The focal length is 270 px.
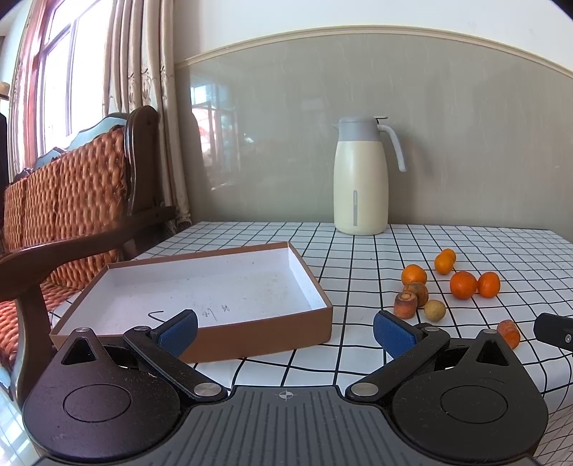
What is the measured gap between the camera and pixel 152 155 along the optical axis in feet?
2.409

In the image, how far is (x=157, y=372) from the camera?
66 mm

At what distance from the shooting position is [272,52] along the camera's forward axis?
24.84 inches

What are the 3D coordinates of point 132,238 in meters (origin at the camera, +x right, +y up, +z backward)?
(-0.406, 0.024, -0.622)

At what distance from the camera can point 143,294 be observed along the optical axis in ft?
1.276

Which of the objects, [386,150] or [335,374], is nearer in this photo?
[335,374]

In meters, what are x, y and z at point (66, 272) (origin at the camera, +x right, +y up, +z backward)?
(-0.863, -0.095, -0.781)

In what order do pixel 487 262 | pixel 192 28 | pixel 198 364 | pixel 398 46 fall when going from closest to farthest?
pixel 198 364 < pixel 487 262 < pixel 398 46 < pixel 192 28

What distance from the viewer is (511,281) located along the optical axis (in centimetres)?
33.4

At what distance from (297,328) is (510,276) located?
398 mm

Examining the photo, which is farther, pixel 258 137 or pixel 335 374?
pixel 258 137

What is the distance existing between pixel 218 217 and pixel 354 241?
18.59 inches

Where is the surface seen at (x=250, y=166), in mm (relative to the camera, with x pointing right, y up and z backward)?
(-107, 242, -768)

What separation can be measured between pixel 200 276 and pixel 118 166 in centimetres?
51.6

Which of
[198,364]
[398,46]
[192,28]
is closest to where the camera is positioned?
[198,364]

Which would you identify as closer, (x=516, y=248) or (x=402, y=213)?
(x=516, y=248)

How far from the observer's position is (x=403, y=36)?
516 mm

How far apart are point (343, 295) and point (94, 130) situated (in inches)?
39.69

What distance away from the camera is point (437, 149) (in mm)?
608

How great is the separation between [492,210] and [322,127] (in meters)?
0.551

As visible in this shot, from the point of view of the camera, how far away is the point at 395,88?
1.914 ft

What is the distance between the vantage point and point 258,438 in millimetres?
44

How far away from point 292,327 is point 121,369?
0.688 feet
